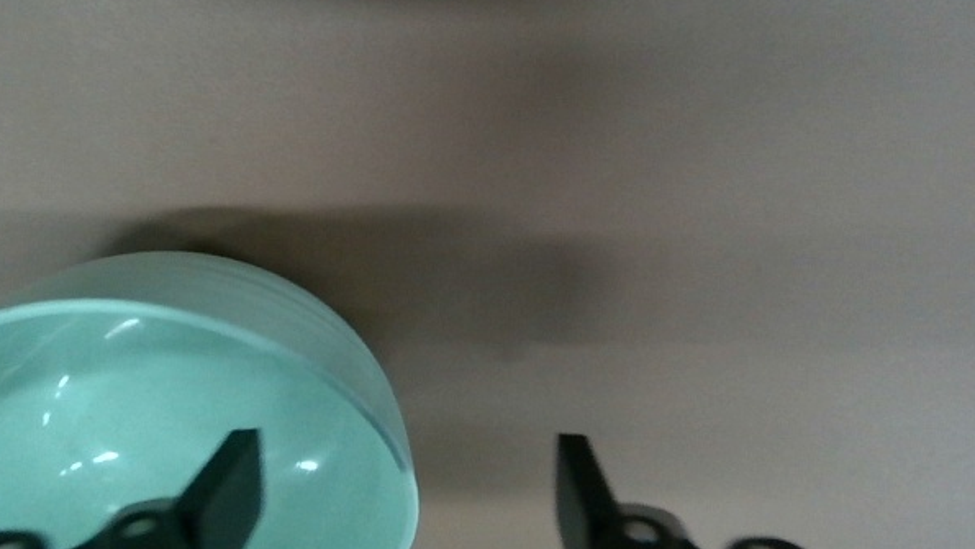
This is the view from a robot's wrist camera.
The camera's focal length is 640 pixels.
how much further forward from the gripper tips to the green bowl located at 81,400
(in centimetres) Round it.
4cm

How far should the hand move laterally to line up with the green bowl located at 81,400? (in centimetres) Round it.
Left: 11cm

